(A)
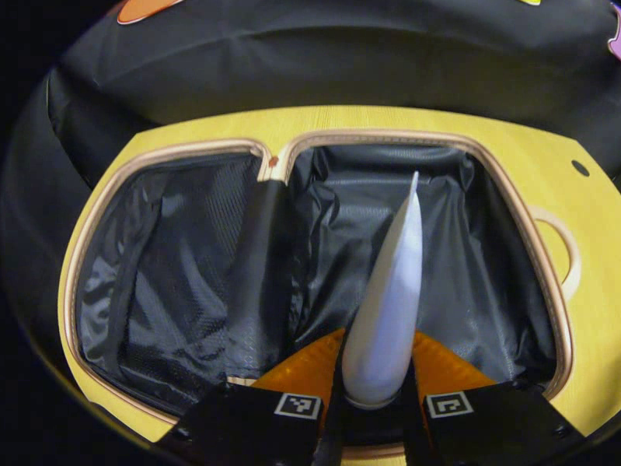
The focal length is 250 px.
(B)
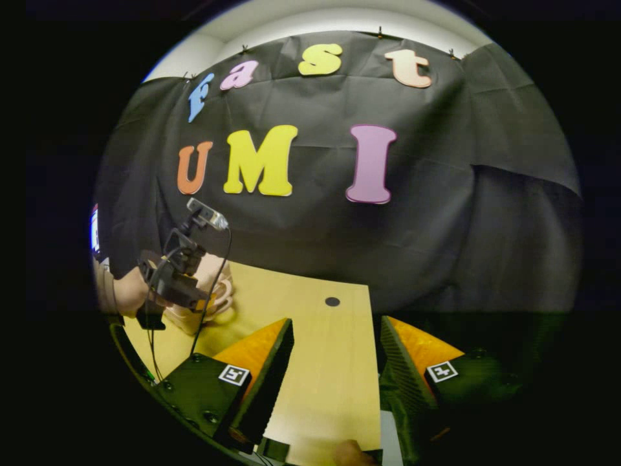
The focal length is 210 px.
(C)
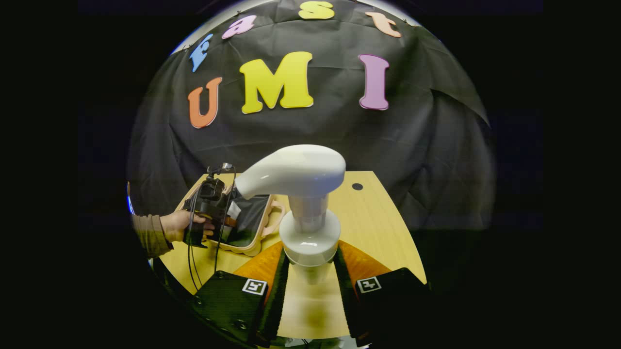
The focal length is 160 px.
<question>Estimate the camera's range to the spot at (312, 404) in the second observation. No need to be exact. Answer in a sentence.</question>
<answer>The range from the camera to the spot at (312, 404) in the second observation is 31 cm.</answer>
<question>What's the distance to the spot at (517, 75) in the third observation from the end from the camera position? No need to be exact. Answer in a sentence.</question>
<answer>The estimated depth of the spot at (517, 75) in the third observation from the end from the camera is 21 cm.</answer>
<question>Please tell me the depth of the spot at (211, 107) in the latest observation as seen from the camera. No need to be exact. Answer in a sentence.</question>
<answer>From the lens, the spot at (211, 107) in the latest observation is about 60 cm away.</answer>
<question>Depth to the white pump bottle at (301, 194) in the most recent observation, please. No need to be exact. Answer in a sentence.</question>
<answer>In camera coordinates, the white pump bottle at (301, 194) in the most recent observation has a depth of 7 cm.</answer>
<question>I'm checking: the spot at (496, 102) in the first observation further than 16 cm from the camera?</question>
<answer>yep</answer>
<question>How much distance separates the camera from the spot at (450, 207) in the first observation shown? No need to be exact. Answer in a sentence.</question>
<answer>Seen from the camera, the spot at (450, 207) in the first observation shown lies at a depth of 24 cm.</answer>
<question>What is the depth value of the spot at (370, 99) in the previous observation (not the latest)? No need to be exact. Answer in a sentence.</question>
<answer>The camera depth at the spot at (370, 99) in the previous observation (not the latest) is 64 cm.</answer>
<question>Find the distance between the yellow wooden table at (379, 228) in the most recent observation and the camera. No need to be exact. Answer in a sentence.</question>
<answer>The depth of the yellow wooden table at (379, 228) in the most recent observation is 52 cm.</answer>
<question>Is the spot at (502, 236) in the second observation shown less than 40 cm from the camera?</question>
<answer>nope</answer>
